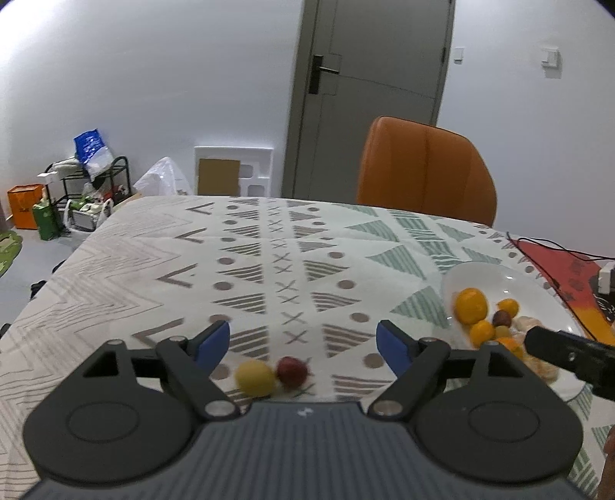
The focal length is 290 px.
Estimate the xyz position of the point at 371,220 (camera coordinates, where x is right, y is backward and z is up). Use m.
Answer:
(0.107, -0.446, 0.058)

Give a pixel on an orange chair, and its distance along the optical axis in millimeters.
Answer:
(425, 173), 737 millimeters

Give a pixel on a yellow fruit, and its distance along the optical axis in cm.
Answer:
(255, 377), 17.8 cm

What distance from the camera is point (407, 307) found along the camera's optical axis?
0.914ft

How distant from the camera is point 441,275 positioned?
1.100 ft

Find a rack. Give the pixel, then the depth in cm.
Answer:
(88,185), 135.3 cm

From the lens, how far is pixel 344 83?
4.501ft

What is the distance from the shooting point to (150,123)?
138.5 centimetres

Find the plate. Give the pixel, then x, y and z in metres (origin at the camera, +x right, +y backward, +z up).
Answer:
[496,277], at (0.239, -0.298, -0.026)

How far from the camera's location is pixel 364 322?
25.5 centimetres

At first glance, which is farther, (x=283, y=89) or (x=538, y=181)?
(x=283, y=89)

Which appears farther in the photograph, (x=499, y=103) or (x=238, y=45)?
(x=238, y=45)

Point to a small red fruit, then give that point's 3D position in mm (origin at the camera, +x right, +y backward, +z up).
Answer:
[292,371], at (-8, -189, -80)

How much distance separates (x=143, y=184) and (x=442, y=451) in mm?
1668

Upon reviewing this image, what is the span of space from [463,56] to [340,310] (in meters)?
1.693

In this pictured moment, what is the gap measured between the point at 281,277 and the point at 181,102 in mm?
1540

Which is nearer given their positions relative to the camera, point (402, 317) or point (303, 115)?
point (402, 317)

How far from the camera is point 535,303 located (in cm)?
27.1

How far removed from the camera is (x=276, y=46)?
123.3cm

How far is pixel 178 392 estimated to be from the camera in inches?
2.79

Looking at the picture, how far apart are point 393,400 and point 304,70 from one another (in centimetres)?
163.9

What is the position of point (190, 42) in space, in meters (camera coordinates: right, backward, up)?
(-0.631, -1.156, 1.180)
